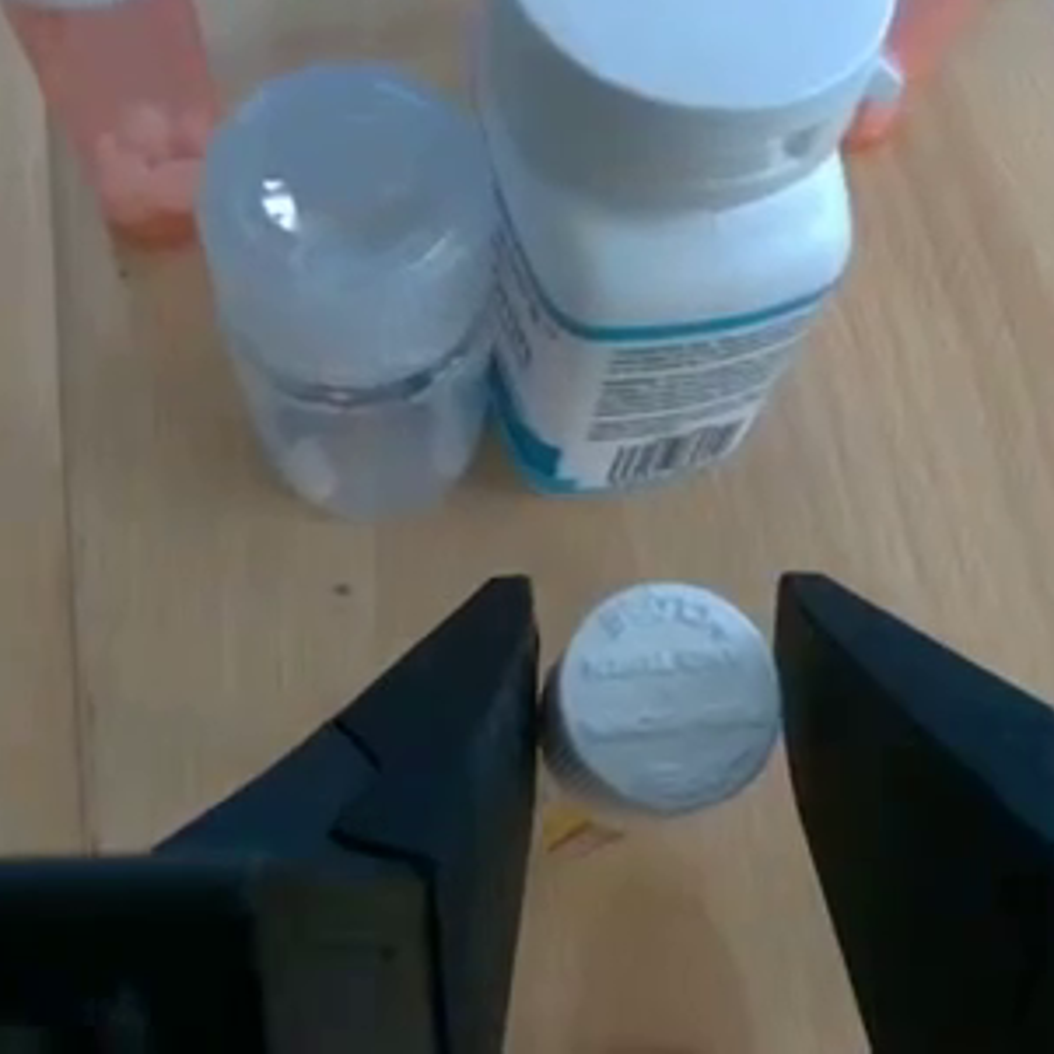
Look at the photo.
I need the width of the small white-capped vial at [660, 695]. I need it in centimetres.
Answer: approximately 1.9 cm
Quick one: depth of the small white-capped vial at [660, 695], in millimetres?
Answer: approximately 90 mm
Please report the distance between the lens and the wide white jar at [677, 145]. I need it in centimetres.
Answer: approximately 10.6 cm
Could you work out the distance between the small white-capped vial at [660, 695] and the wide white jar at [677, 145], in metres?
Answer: approximately 0.050 m
